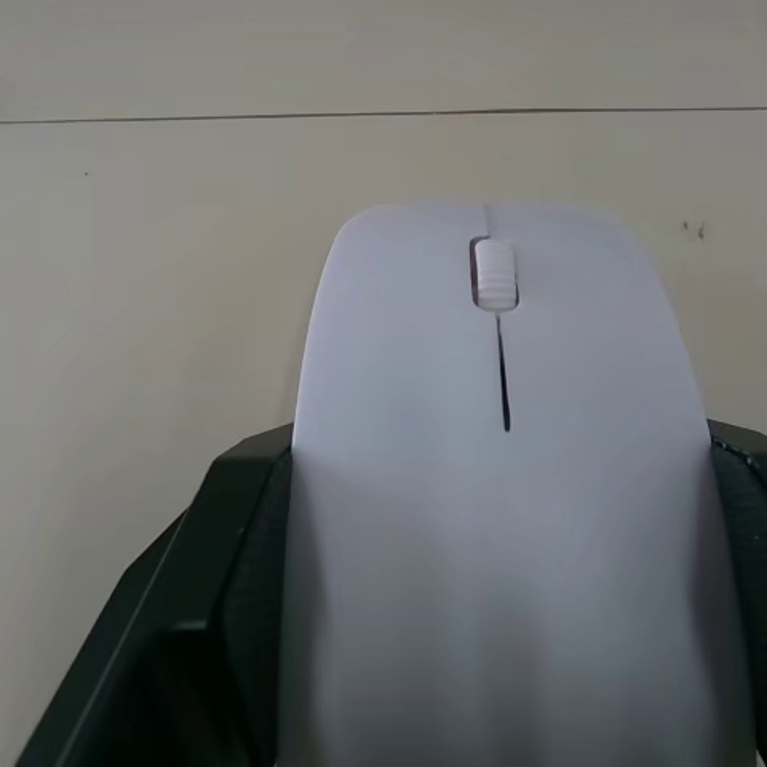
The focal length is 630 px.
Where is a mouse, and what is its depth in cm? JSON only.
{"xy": [510, 595], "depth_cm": 7.2}
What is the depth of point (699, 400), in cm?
8.8
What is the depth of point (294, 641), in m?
0.071
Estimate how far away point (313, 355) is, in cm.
9.0
